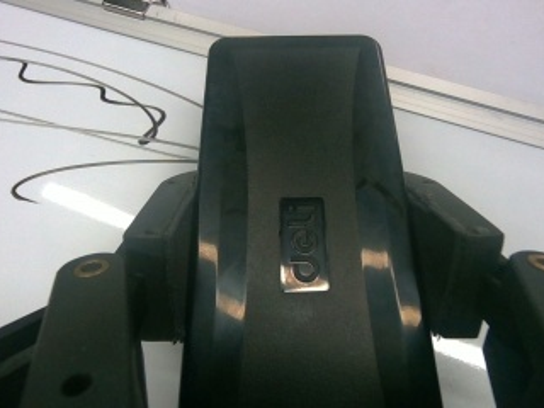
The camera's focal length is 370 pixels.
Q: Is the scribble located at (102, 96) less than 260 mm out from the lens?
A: Yes.
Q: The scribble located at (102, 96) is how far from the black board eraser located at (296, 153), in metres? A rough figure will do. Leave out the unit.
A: 0.09
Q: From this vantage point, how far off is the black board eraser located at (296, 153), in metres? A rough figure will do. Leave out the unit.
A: 0.09
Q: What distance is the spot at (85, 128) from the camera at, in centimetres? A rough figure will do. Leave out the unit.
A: 13
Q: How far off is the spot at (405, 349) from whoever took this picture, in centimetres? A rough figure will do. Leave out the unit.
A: 7
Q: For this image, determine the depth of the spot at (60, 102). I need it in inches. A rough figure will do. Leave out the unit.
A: 5
